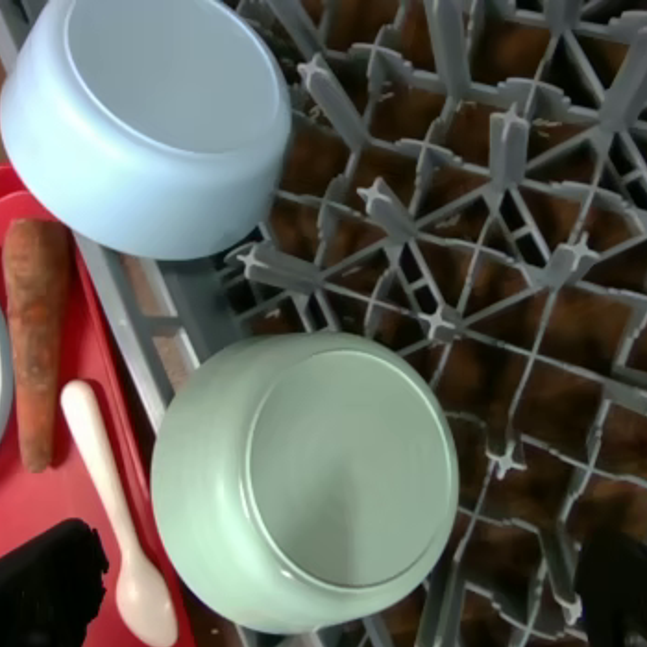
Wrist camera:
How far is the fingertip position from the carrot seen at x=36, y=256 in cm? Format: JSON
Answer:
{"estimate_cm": 28.8}
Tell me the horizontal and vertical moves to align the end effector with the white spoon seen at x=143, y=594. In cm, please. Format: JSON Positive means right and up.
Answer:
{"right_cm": -10.7, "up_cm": -19.5}
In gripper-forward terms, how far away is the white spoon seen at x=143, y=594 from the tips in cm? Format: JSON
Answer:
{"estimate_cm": 16.5}
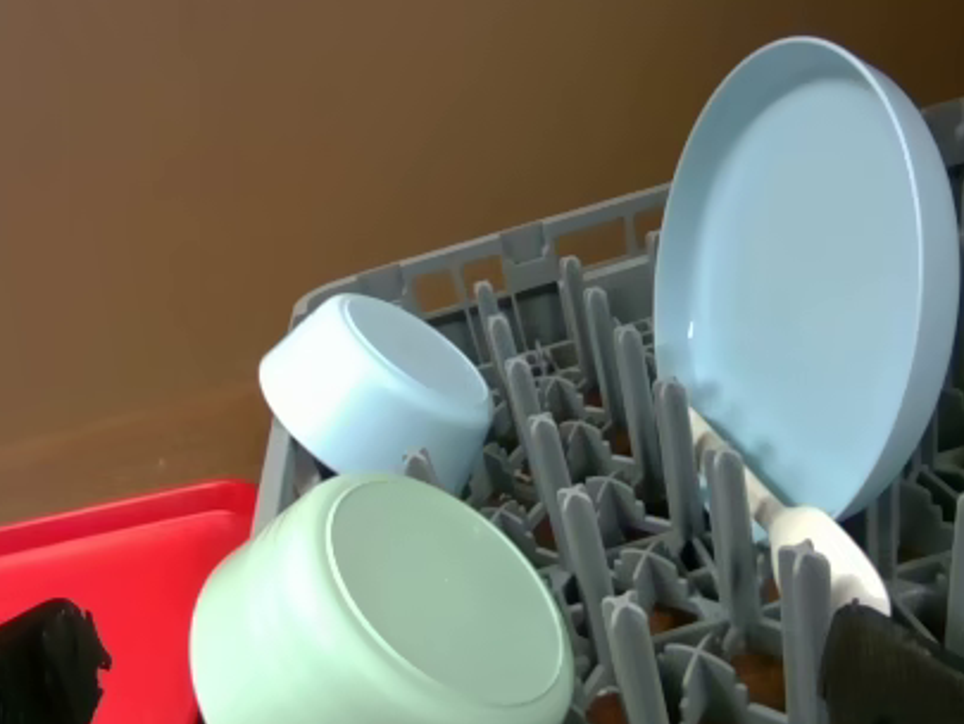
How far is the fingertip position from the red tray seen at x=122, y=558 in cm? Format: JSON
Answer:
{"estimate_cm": 42.4}
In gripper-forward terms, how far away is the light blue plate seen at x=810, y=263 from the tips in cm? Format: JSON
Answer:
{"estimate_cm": 21.4}
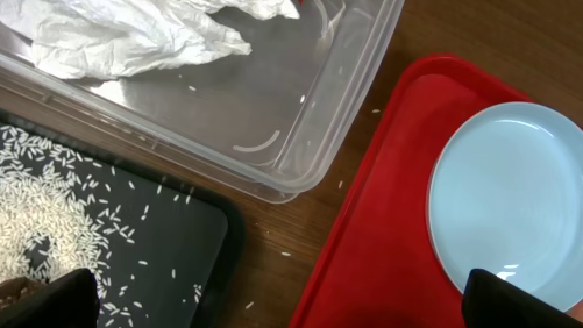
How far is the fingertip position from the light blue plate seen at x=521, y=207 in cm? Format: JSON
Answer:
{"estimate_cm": 32.5}
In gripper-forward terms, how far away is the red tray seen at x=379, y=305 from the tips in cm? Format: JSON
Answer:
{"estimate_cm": 15.3}
